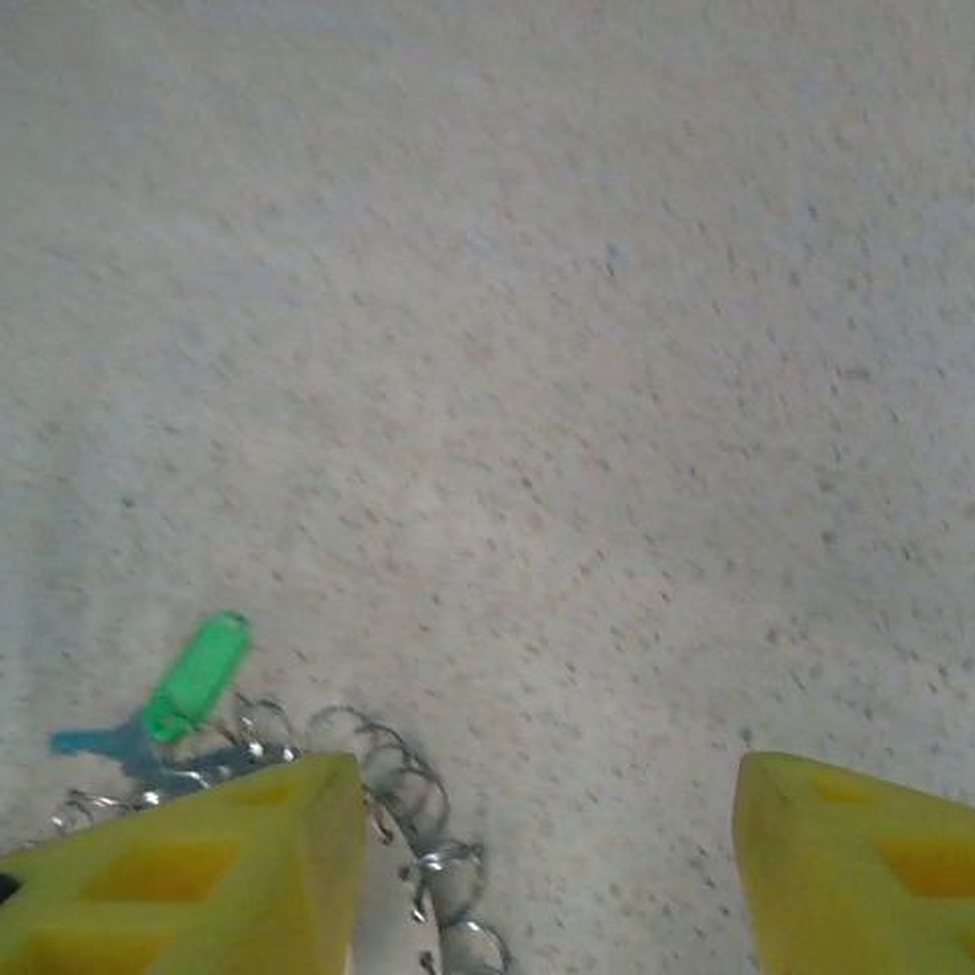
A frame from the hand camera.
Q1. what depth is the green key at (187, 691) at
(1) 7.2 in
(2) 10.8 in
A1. 2

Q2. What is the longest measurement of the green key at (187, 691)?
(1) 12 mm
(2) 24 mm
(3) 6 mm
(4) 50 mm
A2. 4

